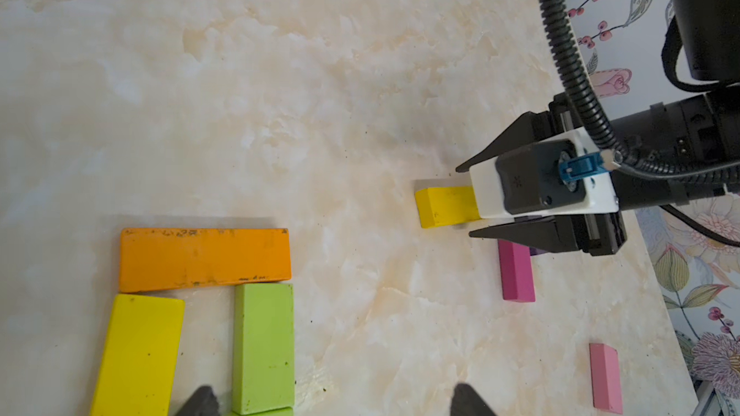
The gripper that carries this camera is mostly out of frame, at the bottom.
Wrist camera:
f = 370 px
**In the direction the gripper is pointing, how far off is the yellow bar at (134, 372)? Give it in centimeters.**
Around 5.0 centimeters to go.

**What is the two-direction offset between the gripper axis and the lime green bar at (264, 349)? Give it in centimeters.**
You'd move 3.9 centimeters to the left and 6.6 centimeters down.

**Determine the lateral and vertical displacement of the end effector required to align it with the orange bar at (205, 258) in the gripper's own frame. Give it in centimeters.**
Aligning the claw with the orange bar at (205, 258) in gripper coordinates takes 6.8 centimeters to the left and 2.4 centimeters down.

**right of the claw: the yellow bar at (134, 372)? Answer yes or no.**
no

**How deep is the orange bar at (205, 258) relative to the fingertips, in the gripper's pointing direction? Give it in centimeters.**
9.5 centimeters or so.

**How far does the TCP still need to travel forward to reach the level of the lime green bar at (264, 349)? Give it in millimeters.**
78 millimeters ahead.

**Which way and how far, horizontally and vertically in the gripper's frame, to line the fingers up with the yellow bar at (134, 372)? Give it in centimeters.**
The alignment correction needed for the yellow bar at (134, 372) in the gripper's own frame is 8.9 centimeters to the left and 4.9 centimeters down.

